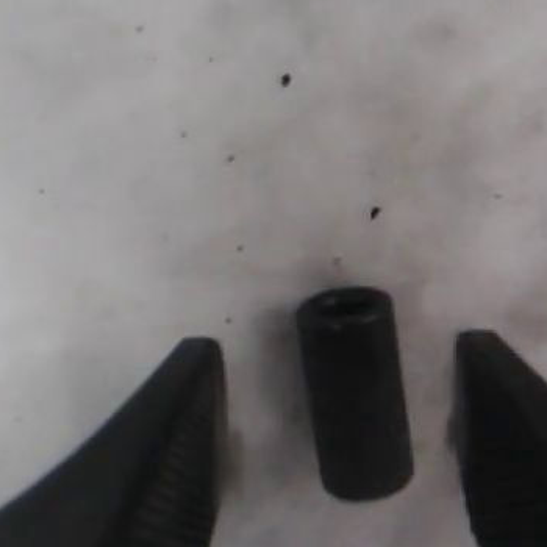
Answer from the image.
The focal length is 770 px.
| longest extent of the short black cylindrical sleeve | 38 mm |
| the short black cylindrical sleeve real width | 17 mm |
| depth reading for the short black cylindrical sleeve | 133 mm |
